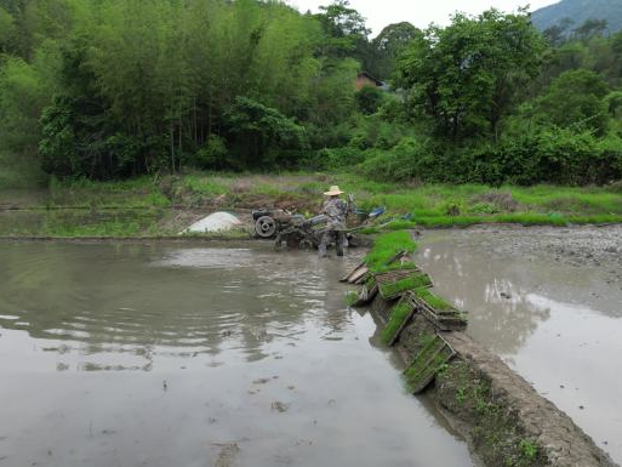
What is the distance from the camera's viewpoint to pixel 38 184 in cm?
2547

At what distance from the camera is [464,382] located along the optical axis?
455cm

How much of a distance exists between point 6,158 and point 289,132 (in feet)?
45.1

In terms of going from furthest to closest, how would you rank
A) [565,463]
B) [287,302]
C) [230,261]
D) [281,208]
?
1. [281,208]
2. [230,261]
3. [287,302]
4. [565,463]

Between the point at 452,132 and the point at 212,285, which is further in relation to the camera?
the point at 452,132

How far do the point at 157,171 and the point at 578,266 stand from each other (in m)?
17.7

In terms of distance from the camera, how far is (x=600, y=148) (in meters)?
17.7

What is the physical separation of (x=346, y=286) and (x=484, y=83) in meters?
13.0

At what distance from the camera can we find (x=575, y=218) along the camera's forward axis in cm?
1384

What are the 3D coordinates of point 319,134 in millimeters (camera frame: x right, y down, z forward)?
(404, -4775, 26474)

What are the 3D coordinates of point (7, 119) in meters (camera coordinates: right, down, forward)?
(-14.21, -5.34, 25.69)

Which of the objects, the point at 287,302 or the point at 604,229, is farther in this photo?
the point at 604,229

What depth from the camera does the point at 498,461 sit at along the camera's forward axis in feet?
11.9

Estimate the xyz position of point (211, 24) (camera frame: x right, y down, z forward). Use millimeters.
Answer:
(-3822, -8012, 21135)

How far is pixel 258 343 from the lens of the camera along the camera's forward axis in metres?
6.19

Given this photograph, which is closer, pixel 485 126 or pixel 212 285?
pixel 212 285

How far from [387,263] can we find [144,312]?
3.76 metres

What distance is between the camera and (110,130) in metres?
23.6

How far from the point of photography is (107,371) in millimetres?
5460

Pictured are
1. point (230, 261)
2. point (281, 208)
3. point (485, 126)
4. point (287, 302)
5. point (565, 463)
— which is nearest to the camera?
point (565, 463)

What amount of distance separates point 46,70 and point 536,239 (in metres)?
21.5

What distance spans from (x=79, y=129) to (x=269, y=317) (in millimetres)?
19422

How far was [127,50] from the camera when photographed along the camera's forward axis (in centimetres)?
1920
